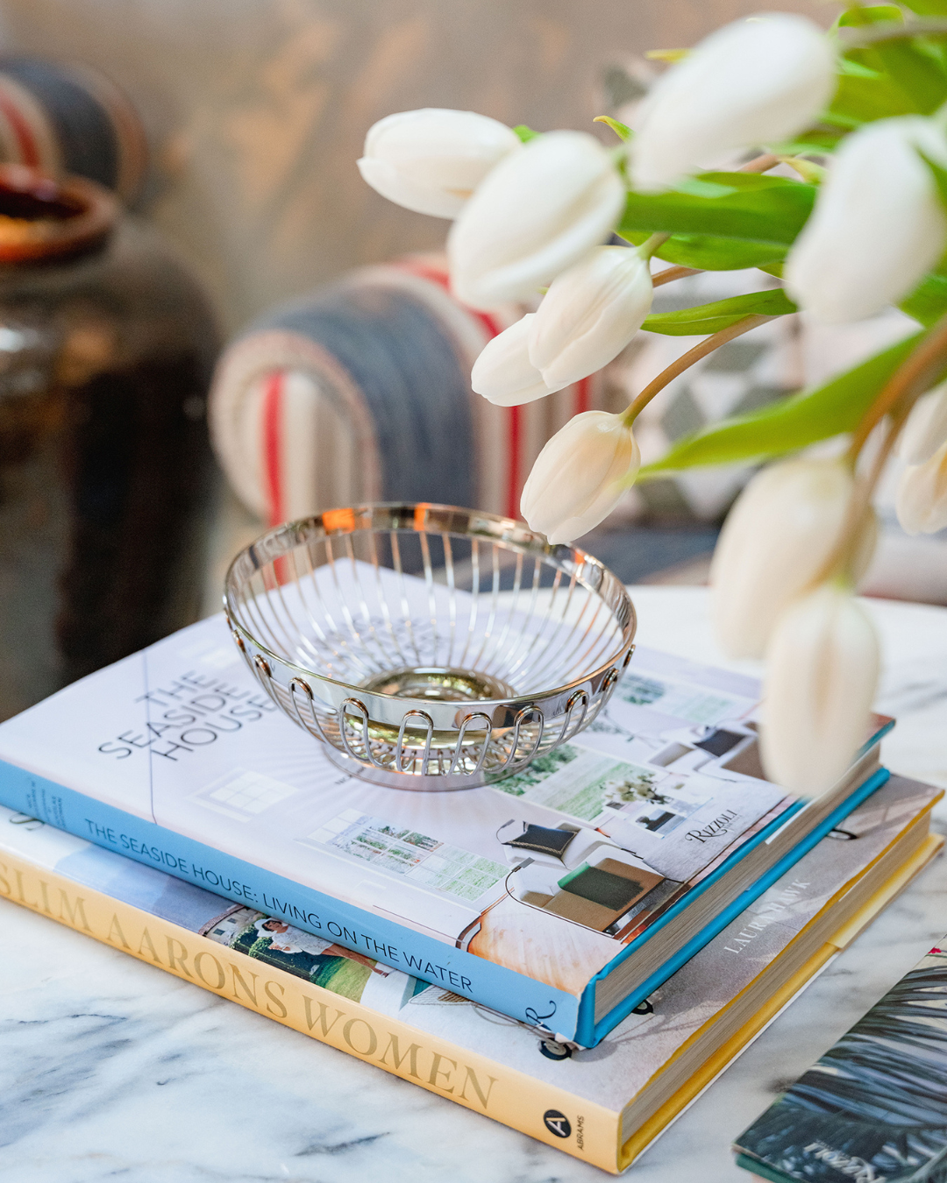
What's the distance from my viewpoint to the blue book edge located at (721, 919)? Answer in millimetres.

783

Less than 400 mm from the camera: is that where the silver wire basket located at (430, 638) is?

nope

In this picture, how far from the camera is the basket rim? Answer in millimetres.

929

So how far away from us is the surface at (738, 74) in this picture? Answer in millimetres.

547

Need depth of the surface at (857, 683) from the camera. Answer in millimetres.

562

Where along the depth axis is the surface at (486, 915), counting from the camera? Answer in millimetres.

742

